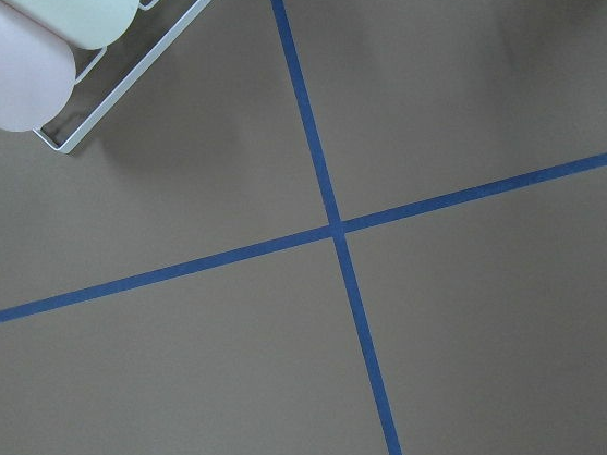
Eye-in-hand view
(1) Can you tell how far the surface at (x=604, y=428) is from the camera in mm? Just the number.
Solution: 395
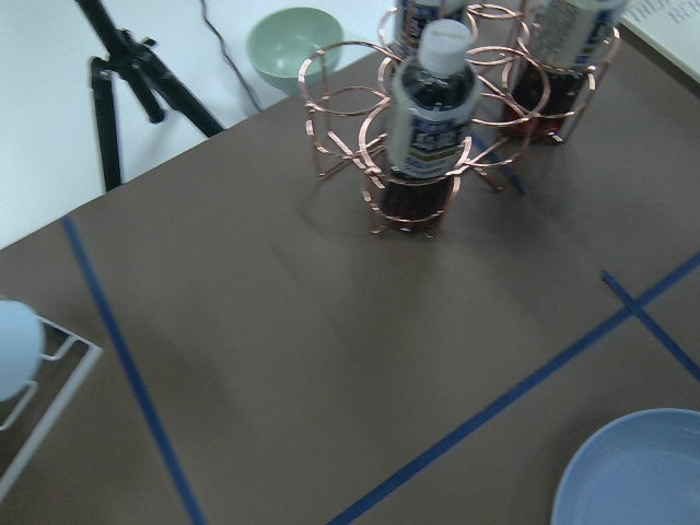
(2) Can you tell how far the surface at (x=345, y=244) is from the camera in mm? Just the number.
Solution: 492
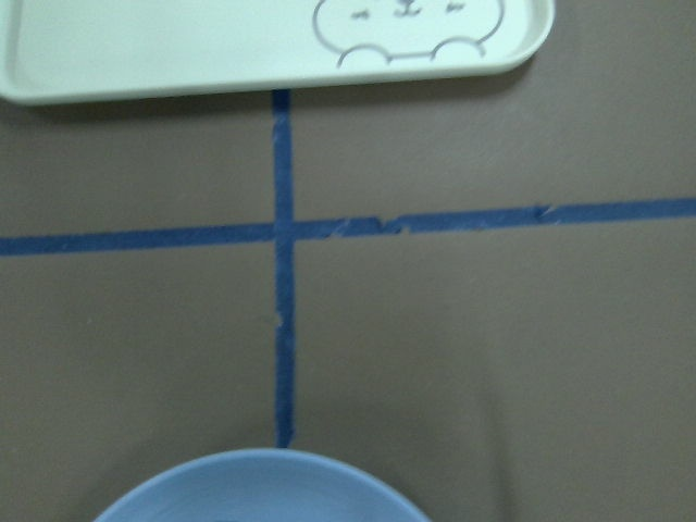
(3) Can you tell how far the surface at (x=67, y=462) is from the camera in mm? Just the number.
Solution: 239
